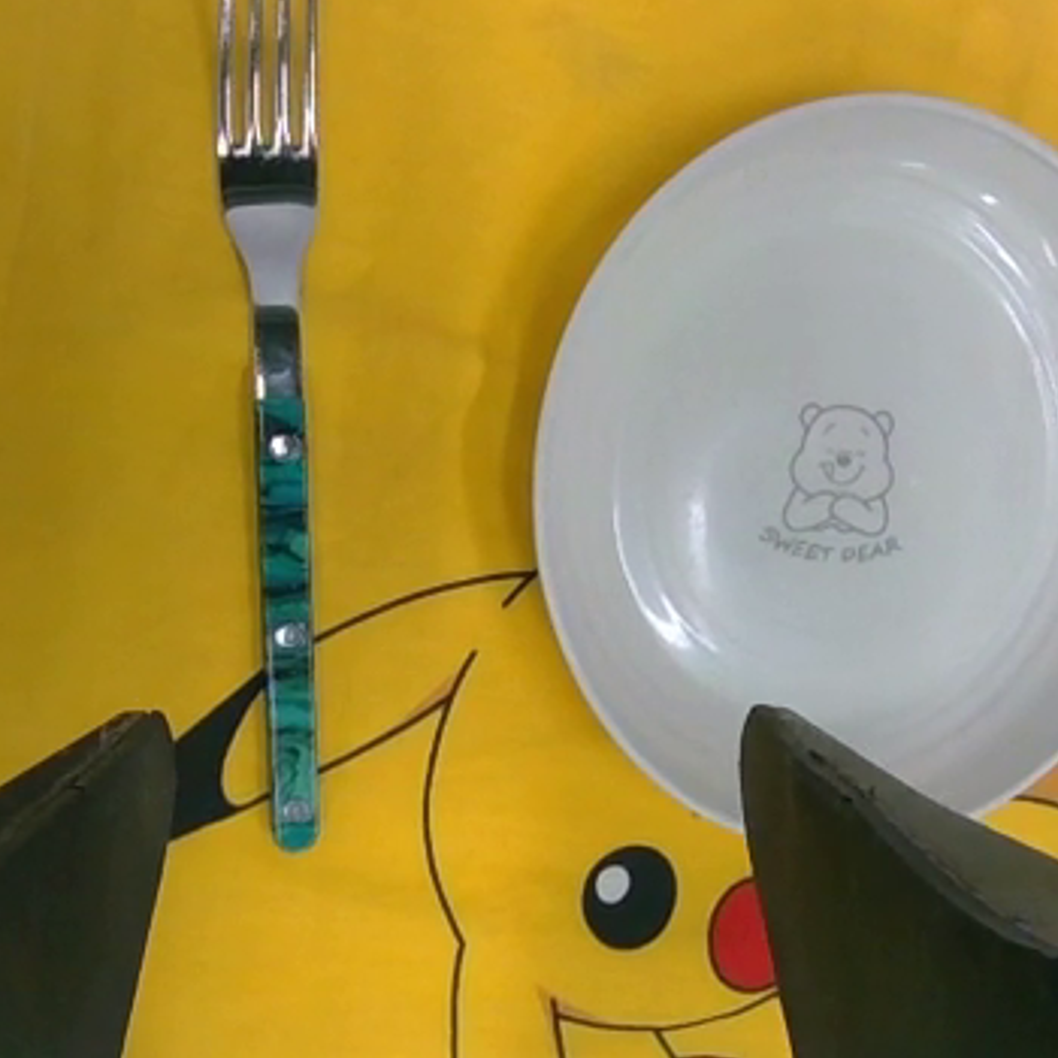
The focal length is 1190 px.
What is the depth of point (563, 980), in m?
0.333
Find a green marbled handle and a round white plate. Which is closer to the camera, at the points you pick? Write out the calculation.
Green marbled handle: pixel (279, 324), depth ≈ 28.4 cm
Round white plate: pixel (863, 436), depth ≈ 32.9 cm
Comparison: 28.4 < 32.9
Answer: green marbled handle
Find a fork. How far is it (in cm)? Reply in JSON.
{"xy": [270, 170], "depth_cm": 28.1}
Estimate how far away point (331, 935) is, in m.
0.313
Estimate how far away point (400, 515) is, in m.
0.301
